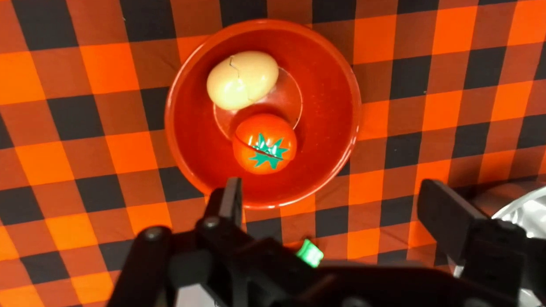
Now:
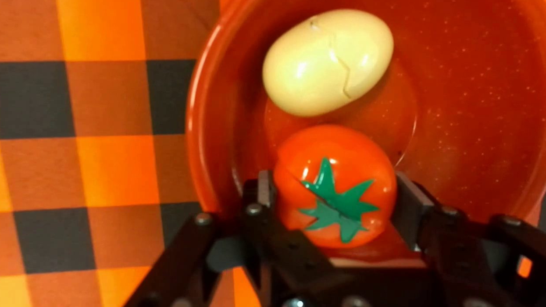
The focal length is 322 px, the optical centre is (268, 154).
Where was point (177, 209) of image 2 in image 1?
[168, 171]
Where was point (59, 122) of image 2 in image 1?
[94, 128]
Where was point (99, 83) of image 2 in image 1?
[114, 105]
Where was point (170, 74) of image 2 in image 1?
[155, 96]
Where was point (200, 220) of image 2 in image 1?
on the gripper
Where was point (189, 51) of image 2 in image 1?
[164, 82]
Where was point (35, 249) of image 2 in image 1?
[90, 198]
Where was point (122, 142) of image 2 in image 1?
[132, 136]
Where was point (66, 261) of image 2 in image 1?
[108, 204]
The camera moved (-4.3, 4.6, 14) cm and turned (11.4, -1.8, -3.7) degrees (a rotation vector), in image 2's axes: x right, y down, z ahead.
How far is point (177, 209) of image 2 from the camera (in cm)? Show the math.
In image 1: (168, 171)
Lens distortion: small
Corrected for the turn = (168, 171) rotated by (-11.4, 1.8, 3.7) degrees = (173, 230)
Disparity in y = 230 - 209 = 21 px
Pixels from centre = 230 - 154 = 76 px
Depth = (focal length * move down - pixels from centre * move ahead) / disparity = (322 * 4.6 - 76 * 14) / 21 = (1481.2 - 1064) / 21 = 417.2 / 21 = 19.9 cm
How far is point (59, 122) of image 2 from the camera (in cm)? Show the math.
In image 1: (94, 128)
Lens distortion: small
Corrected for the turn = (94, 128) rotated by (-11.4, 1.8, 3.7) degrees = (107, 181)
Disparity in y = 181 - 122 = 59 px
Pixels from centre = 181 - 154 = 27 px
Depth = (focal length * move down - pixels from centre * move ahead) / disparity = (322 * 4.6 - 27 * 14) / 59 = (1481.2 - 378) / 59 = 1103.2 / 59 = 18.7 cm
